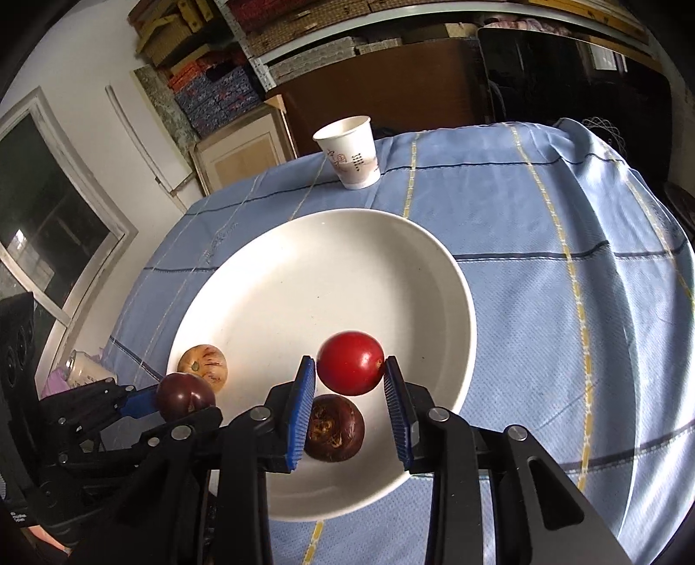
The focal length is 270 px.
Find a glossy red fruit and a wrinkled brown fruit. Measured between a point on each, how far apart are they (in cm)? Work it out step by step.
Glossy red fruit: pixel (350, 368), depth ≈ 11.3 cm
Wrinkled brown fruit: pixel (335, 430), depth ≈ 13.2 cm
Offset in the image plane ≈ 4.2 cm
Depth offset = 13.2 − 11.3 = 1.9 cm
Distance = √(offset in the image plane² + depth offset²) = √(4.2² + 1.9²) = 4.6 cm
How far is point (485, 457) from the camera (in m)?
0.06
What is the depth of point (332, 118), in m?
0.96
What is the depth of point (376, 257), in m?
0.22
